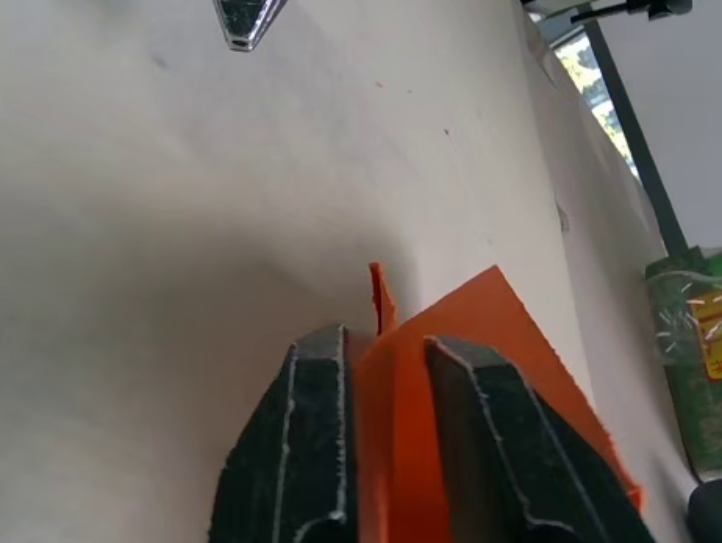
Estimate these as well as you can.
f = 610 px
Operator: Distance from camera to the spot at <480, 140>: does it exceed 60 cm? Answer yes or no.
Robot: No
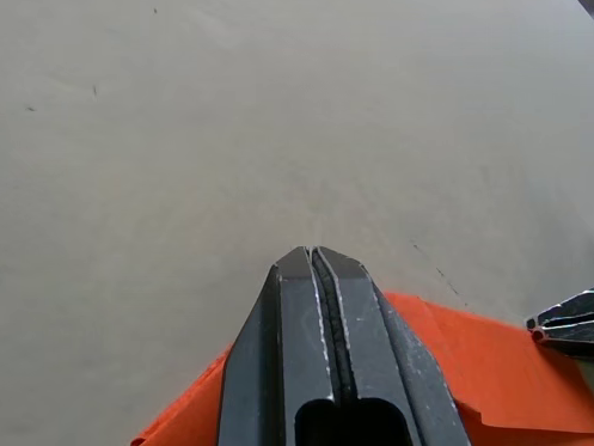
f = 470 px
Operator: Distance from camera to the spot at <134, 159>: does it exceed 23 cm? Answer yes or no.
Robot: No
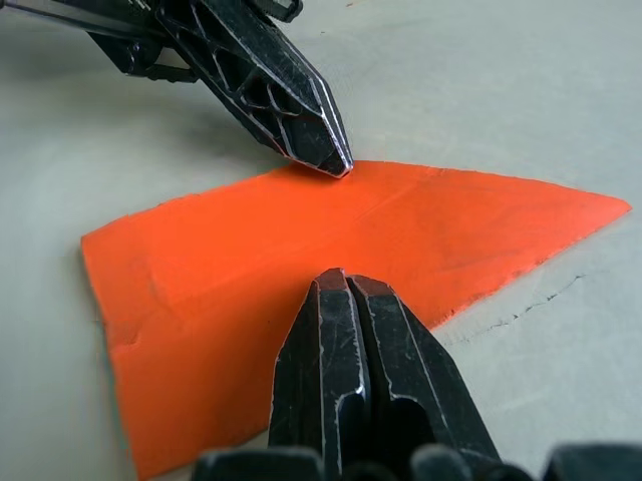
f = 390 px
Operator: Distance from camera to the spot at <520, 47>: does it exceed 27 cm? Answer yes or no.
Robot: No
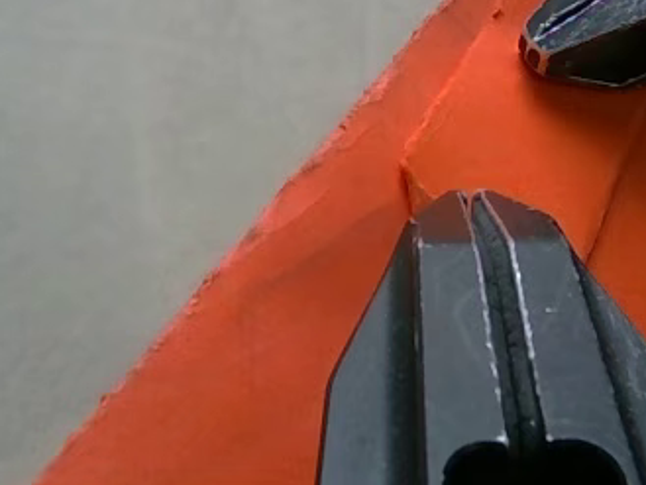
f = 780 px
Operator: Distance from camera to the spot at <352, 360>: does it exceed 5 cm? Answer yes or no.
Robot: Yes
